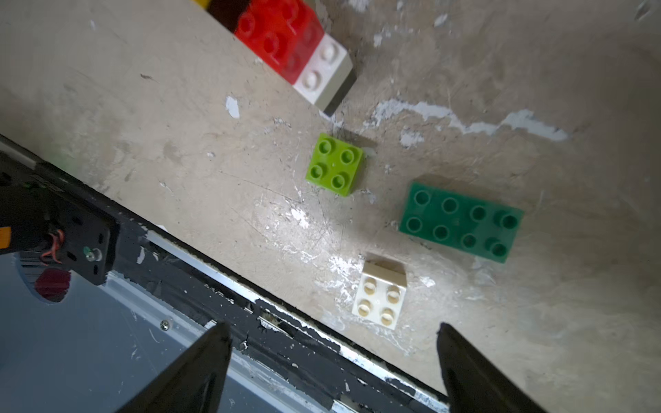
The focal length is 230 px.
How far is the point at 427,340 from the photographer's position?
17.6 centimetres

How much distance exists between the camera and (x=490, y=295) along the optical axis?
160mm

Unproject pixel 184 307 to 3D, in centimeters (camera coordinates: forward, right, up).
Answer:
(23.0, -14.3, -9.4)

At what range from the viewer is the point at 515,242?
15.2 cm

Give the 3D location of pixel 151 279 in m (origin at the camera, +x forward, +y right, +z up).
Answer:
(0.237, -0.181, -0.071)

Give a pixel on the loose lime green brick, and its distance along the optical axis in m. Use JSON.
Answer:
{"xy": [336, 164], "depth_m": 0.155}

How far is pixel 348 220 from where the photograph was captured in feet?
0.586

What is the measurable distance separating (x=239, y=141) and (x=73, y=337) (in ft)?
1.021

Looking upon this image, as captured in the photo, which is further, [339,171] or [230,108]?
[230,108]

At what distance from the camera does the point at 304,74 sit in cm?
13.3

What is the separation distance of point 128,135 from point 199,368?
0.237m

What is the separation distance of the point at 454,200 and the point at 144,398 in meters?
0.152

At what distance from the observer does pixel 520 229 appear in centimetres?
15.0

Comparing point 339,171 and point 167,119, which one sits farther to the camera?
point 167,119

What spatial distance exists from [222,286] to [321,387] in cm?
12.2

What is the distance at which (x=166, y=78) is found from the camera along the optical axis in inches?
7.98

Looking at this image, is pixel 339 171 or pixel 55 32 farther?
pixel 55 32

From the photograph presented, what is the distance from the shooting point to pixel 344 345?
0.193 metres
